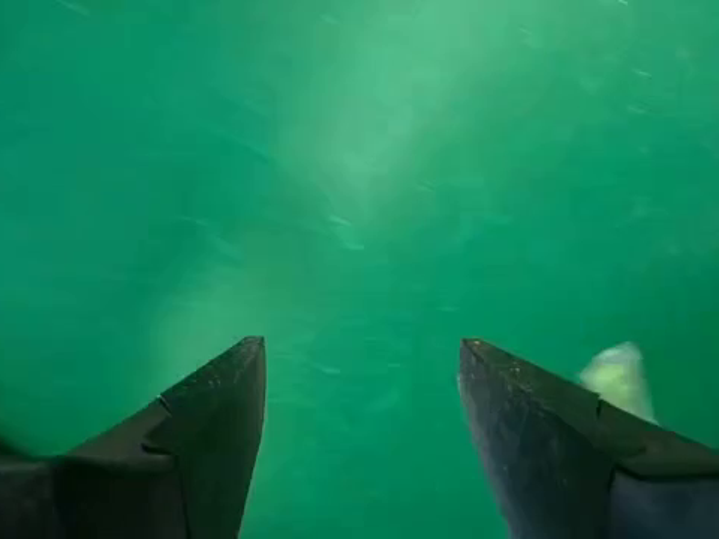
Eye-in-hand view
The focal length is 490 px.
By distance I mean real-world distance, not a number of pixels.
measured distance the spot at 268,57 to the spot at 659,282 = 10.8 inches
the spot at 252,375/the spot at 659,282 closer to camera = the spot at 252,375
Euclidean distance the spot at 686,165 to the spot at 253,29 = 10.4 inches
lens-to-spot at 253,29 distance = 9.1 inches
